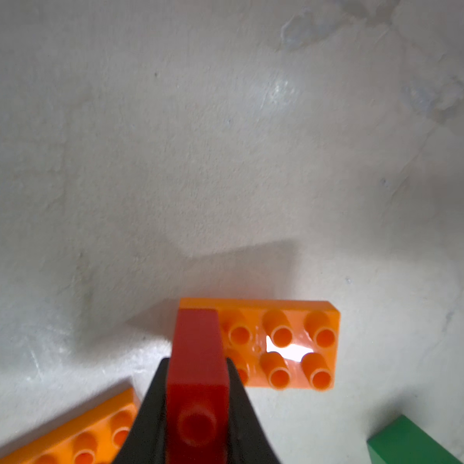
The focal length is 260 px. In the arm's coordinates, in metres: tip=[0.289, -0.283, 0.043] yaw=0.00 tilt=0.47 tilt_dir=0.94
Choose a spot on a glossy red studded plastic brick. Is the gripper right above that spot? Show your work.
Glossy red studded plastic brick: pixel (197, 341)
Going straight down, the gripper lands at: (185, 338)
Gap right in the image ≈ -0.005 m, ignoring height (the point only appears right of the landing spot because of the viewpoint)
Gap up in the image ≈ 0.018 m
Image right, in the arm's axes = (cos(yaw), sin(yaw)) = (cos(0.00), sin(0.00)) = (1.000, 0.000)
Image up, in the arm's axes = (-sin(yaw), cos(yaw)) = (0.000, 1.000)
Move = gap right · image right + gap up · image up = -0.005 · (1.000, 0.000) + 0.018 · (0.000, 1.000) = (-0.005, 0.018) m
Target = tip + move = (0.289, -0.283) + (-0.005, 0.018) = (0.284, -0.265) m
Distance to move = √((-0.005)² + 0.018²) = 0.019 m
Lined up (within 0.02 m)? 0.019 < 0.02, so yes
